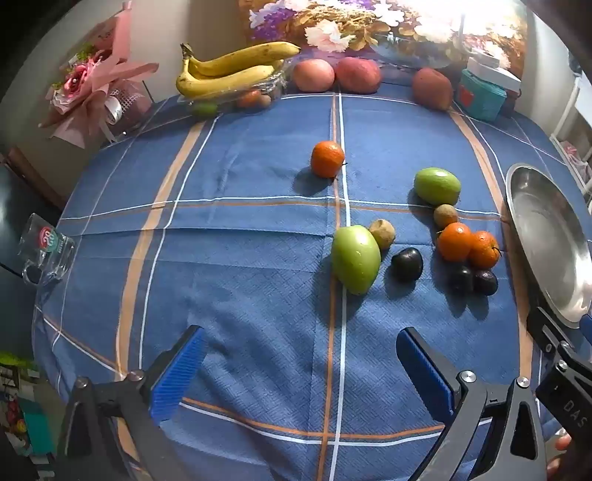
Question: Is the orange located at (328, 157) down or up from the green apple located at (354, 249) as it appears in the image?
Answer: up

Question: Assess: is the green apple narrow enough for a finger spread of 7 cm? Write 1 for yes and 0 for no.
Answer: 1

